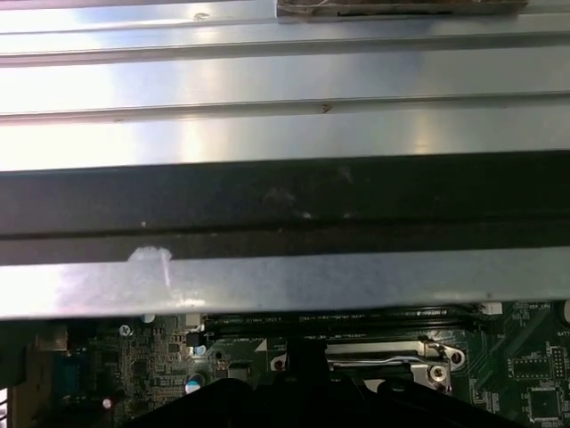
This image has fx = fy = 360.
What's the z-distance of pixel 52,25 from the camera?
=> About 23.2 cm
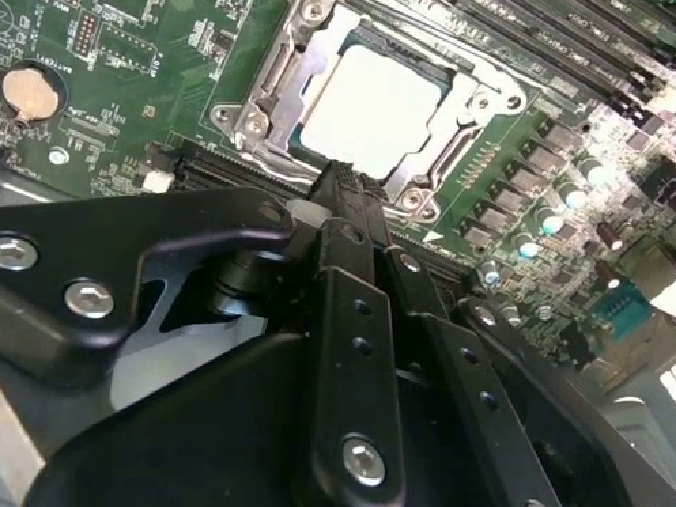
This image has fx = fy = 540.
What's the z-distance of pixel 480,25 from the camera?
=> About 18.4 cm
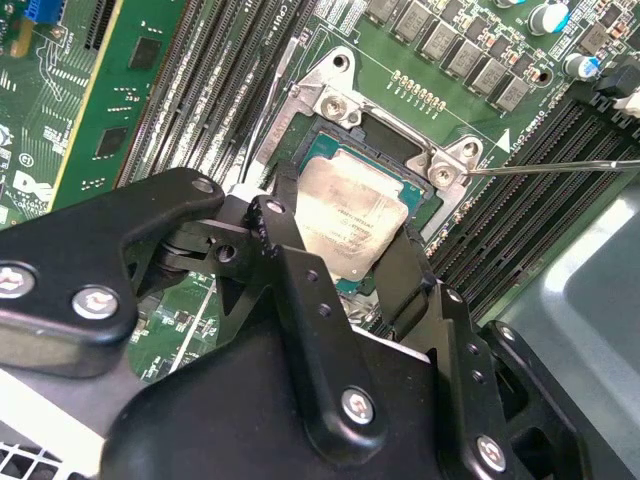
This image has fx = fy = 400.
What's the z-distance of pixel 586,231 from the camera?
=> About 16.1 cm
